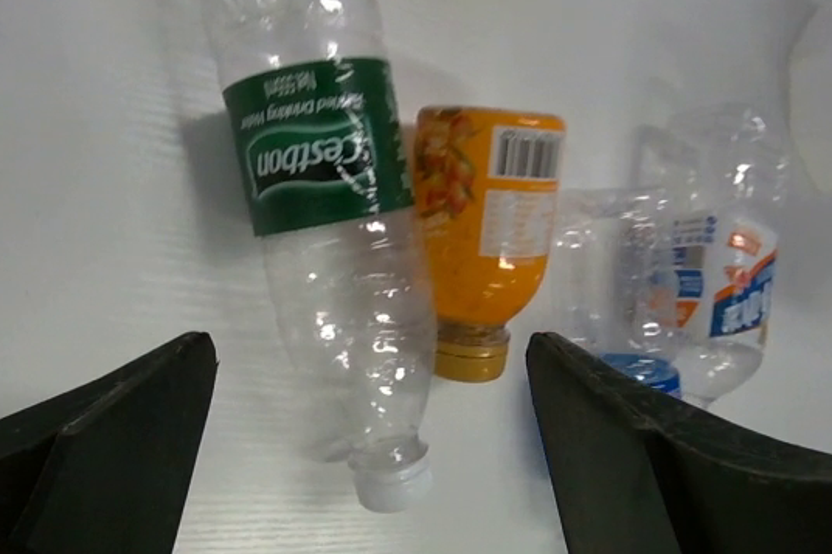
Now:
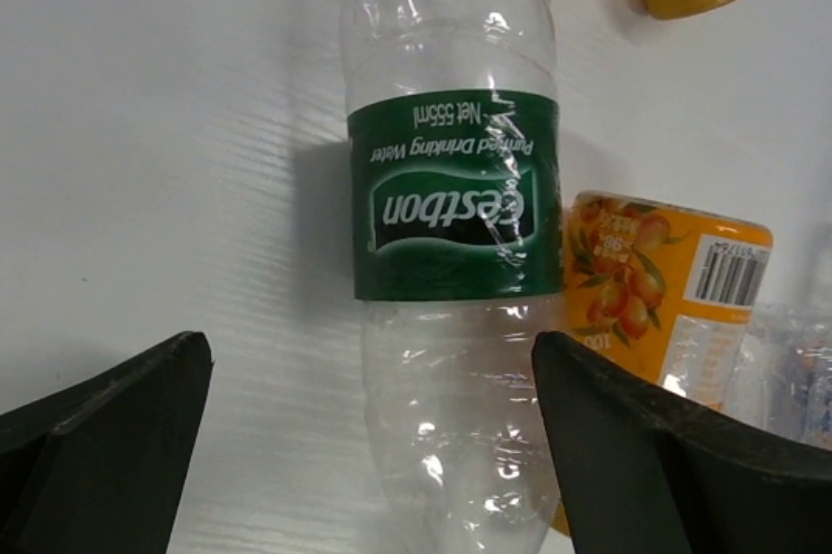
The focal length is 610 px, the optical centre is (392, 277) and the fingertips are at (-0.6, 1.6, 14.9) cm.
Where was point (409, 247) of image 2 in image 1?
[280, 190]
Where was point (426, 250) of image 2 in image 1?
[294, 186]
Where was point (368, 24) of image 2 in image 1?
[227, 11]
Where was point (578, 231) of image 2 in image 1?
[413, 142]
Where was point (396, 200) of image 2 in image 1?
[264, 156]
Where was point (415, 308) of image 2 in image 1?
[298, 236]
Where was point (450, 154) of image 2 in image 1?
[297, 115]
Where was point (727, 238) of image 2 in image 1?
[519, 126]
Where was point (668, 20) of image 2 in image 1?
out of view
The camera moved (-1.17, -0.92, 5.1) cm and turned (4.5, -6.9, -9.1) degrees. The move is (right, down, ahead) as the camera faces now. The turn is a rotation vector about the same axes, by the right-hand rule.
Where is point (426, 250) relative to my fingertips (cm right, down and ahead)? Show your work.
Same point in image 1: (294, 186)
Lens distortion: small
Corrected for the turn = (294, 186) rotated by (-4.5, 6.9, 9.1) degrees = (380, 227)
Disparity in x = 380 - 426 = -46 px
Pixels from centre = 380 - 392 = -12 px
Depth = (focal length · move right - pixels from centre · move ahead) / disparity = (610 · (-1.17) - (-12) · 5.1) / (-46) = (-713.7 - (-61.2)) / (-46) = -652.5 / (-46) = 14.2 cm
Right of the camera = (x - centre x) · depth / focal length = (426 - 392) · 14.2 / 610 = 0.8 cm
Down from the camera = (y - centre y) · depth / focal length = (250 - 277) · 14.2 / 610 = -0.6 cm
From the fingertips = (right, down, depth) - fingertips = (0.8, -0.6, 14.2) - (-0.6, 1.6, 14.9) = (1.4, -2.2, -0.7) cm
If I closed now, would that point be between the fingertips? no
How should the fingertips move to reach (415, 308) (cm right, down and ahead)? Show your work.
Same point in image 1: (298, 236)
Lens distortion: small
Corrected for the turn = (298, 236) rotated by (-4.5, 6.9, 9.1) degrees = (376, 276)
Disparity in x = 376 - 415 = -39 px
Pixels from centre = 376 - 392 = -16 px
Depth = (focal length · move right - pixels from centre · move ahead) / disparity = (610 · (-1.17) - (-16) · 5.1) / (-39) = (-713.7 - (-81.6)) / (-39) = -632.1 / (-39) = 16.2 cm
Right of the camera = (x - centre x) · depth / focal length = (415 - 392) · 16.2 / 610 = 0.6 cm
Down from the camera = (y - centre y) · depth / focal length = (308 - 277) · 16.2 / 610 = 0.8 cm
From the fingertips = (right, down, depth) - fingertips = (0.6, 0.8, 16.2) - (-0.6, 1.6, 14.9) = (1.2, -0.8, 1.3) cm
If I closed now, would that point be between the fingertips? maybe
